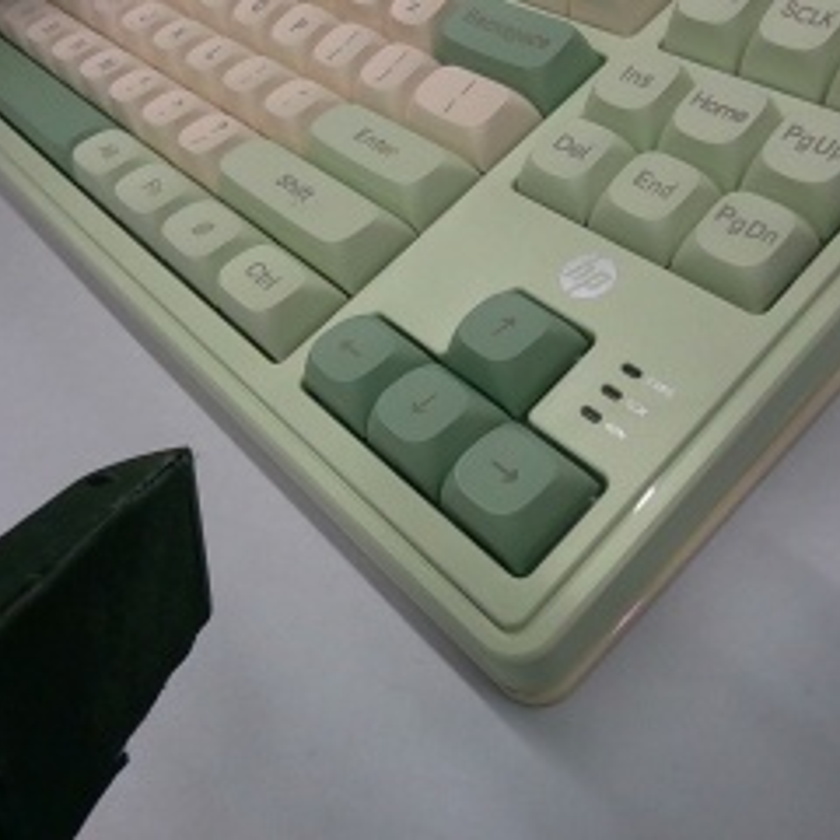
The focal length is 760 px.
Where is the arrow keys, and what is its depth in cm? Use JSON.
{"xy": [453, 411], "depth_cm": 11.8}
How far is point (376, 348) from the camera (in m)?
0.129
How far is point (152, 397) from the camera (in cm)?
17.2
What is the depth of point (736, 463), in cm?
12.1
